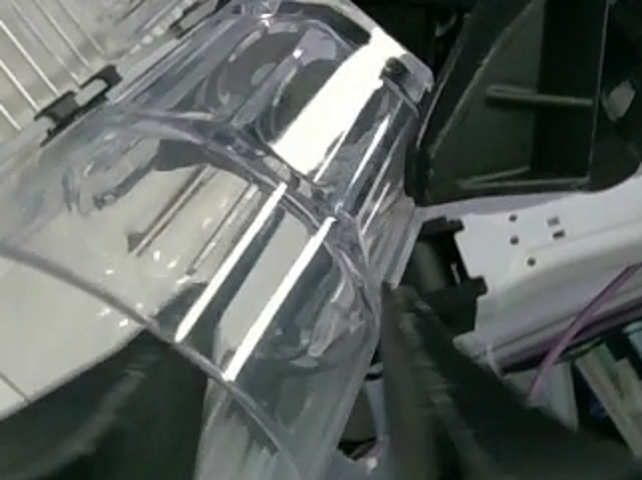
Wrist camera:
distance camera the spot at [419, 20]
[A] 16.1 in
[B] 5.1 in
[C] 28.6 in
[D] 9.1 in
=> D
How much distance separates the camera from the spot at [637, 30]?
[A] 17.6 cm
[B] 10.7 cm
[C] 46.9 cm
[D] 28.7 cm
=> D
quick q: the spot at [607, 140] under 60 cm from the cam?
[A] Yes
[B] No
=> A
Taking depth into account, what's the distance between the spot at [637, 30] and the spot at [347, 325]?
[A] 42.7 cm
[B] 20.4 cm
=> B
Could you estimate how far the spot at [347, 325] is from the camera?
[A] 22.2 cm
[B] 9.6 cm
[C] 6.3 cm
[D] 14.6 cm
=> D
